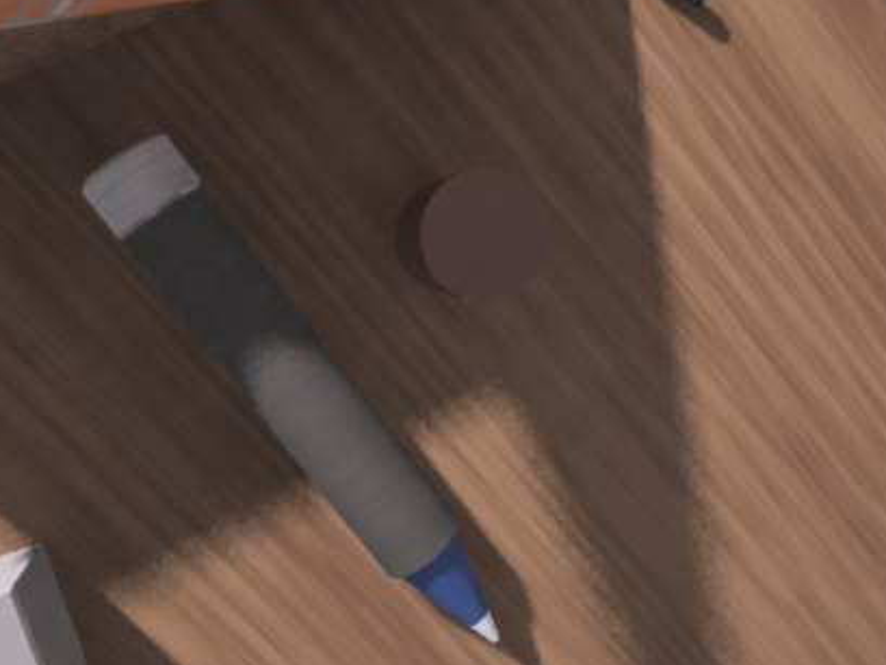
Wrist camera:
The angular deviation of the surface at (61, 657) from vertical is 0°.
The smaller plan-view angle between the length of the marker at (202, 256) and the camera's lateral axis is 54°.
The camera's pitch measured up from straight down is 15°.
